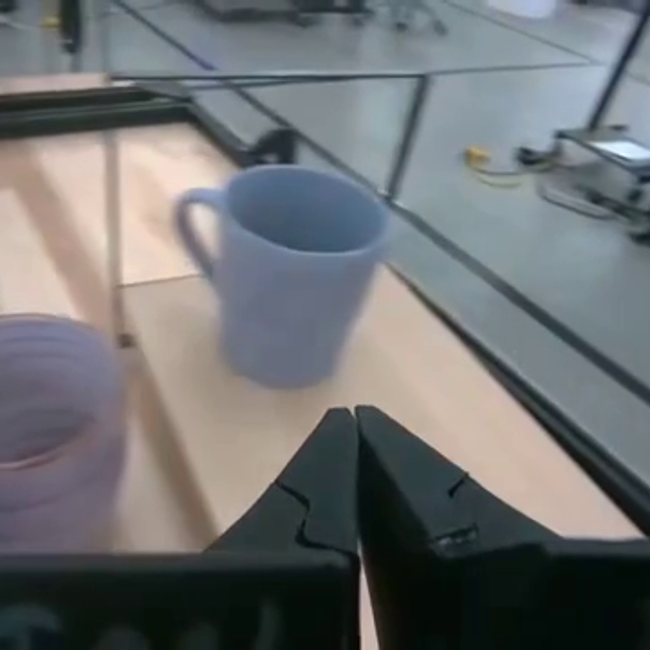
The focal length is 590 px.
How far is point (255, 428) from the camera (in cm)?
30.3
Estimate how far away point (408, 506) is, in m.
0.07
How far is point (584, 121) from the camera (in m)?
3.58
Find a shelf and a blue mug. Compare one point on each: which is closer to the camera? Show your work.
Shelf: at (250, 425), depth ~ 30.4 cm
Blue mug: at (291, 271), depth ~ 27.0 cm
Compare the depths: 27.0 < 30.4
Closer: blue mug
